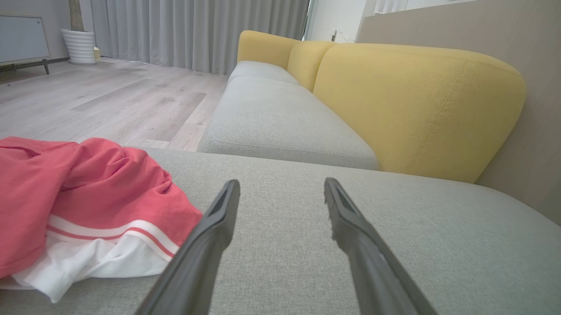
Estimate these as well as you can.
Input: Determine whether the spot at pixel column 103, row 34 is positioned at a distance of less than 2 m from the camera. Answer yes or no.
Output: no
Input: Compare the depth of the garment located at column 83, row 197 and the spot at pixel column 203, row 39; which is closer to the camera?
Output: the garment located at column 83, row 197
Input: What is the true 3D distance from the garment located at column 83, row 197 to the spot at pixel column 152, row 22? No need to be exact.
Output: approx. 381 cm
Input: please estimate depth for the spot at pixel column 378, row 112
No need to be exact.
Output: approx. 78 cm
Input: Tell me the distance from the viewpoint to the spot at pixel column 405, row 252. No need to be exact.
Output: approx. 27 cm
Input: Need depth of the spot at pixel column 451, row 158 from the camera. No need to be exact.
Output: approx. 62 cm
